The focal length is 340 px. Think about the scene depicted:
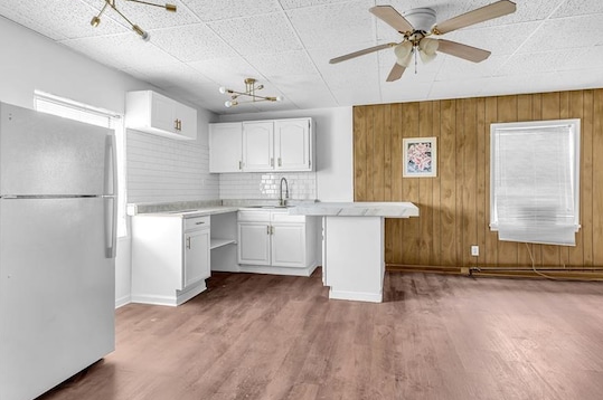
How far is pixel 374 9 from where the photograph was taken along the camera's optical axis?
1.93 meters

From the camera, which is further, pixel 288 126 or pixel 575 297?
pixel 288 126

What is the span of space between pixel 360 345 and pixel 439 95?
3.43m

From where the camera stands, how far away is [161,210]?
414cm

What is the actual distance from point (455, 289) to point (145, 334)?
10.7 feet

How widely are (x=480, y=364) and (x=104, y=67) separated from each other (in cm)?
409

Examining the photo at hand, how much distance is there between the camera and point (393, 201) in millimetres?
4926

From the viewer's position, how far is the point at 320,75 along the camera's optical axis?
12.1ft

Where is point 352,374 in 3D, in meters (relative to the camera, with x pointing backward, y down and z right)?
(-2.17, 1.10, 0.33)

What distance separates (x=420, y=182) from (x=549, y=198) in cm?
161

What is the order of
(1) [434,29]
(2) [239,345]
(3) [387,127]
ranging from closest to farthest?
1. (1) [434,29]
2. (2) [239,345]
3. (3) [387,127]

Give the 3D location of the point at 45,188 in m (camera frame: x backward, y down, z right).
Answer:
(-1.95, -0.07, -1.41)

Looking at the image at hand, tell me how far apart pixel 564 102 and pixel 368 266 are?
3.36m

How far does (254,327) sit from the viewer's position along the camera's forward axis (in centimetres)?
295

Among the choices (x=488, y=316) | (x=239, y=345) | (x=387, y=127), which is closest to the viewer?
(x=239, y=345)

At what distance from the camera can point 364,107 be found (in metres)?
5.01

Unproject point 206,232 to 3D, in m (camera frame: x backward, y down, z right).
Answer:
(-4.01, 0.38, -1.09)

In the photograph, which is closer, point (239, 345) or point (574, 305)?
point (239, 345)

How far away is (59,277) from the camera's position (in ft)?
6.70

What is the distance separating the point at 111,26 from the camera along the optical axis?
261cm

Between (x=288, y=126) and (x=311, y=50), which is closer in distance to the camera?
(x=311, y=50)

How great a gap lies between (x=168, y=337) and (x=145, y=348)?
193 mm

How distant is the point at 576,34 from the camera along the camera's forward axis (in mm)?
2676
